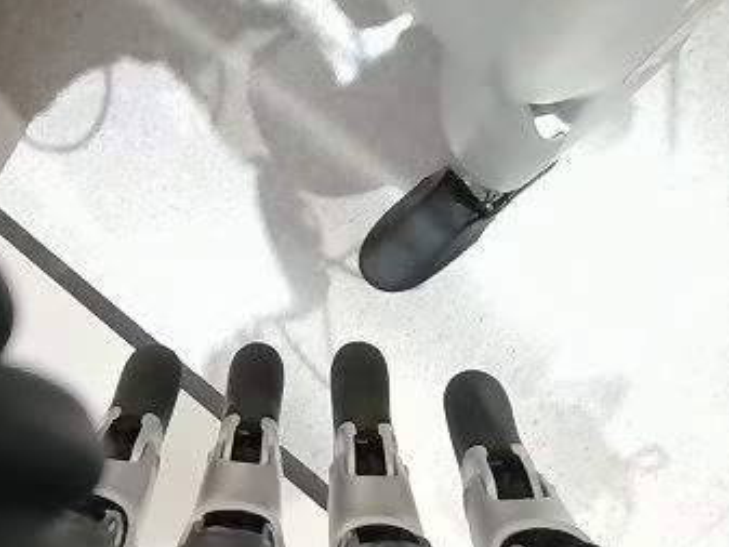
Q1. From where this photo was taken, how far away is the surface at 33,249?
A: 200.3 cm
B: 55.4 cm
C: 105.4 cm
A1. B

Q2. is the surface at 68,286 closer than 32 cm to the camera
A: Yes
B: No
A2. B

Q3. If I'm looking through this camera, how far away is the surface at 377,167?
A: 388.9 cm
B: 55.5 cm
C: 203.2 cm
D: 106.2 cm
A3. B

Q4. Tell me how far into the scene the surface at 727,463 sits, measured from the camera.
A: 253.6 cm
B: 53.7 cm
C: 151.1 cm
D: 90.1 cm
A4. B

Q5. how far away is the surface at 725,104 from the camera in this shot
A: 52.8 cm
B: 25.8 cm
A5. A

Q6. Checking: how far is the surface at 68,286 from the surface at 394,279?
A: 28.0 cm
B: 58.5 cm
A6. A

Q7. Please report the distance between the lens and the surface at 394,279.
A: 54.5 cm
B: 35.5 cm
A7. A

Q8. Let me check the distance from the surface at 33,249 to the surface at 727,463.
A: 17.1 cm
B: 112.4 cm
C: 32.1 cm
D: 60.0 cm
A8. D

